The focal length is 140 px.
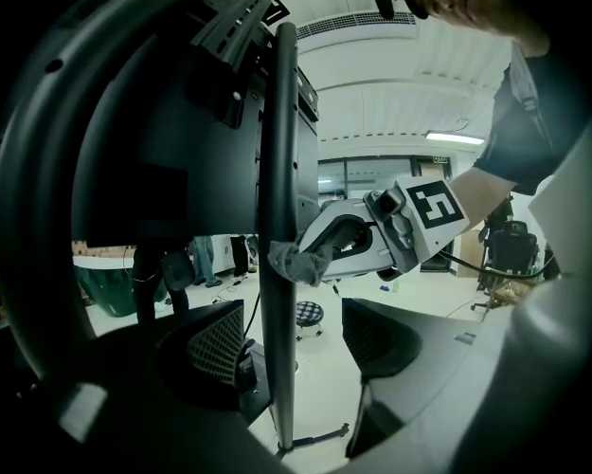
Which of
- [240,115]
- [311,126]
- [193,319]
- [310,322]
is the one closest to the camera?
[193,319]

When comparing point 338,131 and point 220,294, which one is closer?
point 220,294

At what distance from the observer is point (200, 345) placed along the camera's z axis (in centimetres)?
4.4

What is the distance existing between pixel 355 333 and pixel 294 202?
146mm

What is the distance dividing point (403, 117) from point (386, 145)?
897mm

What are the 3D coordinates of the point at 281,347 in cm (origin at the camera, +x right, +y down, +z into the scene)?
(-1.9, 15.2, 16.9)

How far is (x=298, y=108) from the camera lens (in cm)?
30.2

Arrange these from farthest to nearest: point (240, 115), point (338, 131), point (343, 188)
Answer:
point (343, 188) > point (338, 131) > point (240, 115)

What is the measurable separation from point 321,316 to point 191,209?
1.34 metres

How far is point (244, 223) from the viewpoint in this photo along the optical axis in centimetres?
22.9

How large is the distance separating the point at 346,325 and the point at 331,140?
12.403 ft

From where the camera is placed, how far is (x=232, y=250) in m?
2.61

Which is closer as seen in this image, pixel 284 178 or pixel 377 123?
pixel 284 178

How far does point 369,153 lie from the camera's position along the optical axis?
2.89m

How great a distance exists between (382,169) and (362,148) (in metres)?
0.71

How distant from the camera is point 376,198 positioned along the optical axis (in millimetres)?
153

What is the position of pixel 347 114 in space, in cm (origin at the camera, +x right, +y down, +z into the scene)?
(91.1, -216.0, 196.3)

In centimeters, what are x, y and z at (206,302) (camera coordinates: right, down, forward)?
(-116.8, 86.9, 159.7)

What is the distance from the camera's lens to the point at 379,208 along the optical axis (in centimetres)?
15.0

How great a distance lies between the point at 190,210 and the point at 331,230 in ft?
0.56

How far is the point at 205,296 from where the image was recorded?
1753mm

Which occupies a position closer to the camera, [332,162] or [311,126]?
[311,126]

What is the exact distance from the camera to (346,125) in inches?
91.10
